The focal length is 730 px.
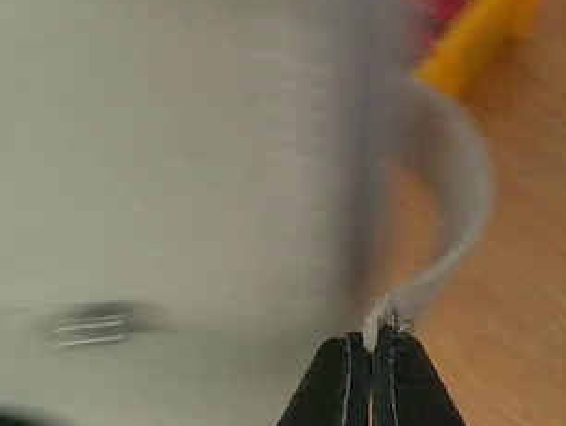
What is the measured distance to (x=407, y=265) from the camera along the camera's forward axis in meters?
0.42

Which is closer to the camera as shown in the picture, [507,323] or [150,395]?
[150,395]

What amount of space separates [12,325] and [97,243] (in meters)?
0.02

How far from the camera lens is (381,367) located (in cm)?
8.2

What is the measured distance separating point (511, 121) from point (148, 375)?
1.261 ft

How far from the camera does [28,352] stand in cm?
10.0

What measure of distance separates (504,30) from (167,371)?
0.40m

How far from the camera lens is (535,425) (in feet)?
1.23

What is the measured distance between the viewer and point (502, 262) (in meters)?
0.41

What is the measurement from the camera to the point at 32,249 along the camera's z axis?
0.286ft

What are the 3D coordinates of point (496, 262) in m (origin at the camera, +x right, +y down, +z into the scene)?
(0.122, 0.028, 0.412)

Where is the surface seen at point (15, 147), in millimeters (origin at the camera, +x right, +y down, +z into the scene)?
(-28, -7, 79)

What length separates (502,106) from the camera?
451 millimetres

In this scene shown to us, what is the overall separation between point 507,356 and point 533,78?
0.18m

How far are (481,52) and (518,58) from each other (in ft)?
0.13

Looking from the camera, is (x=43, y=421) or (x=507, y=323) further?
(x=507, y=323)

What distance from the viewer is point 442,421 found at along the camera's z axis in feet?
0.23

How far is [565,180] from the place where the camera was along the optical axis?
16.64 inches

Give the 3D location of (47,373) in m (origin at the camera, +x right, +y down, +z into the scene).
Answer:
(-0.031, 0.021, 0.103)
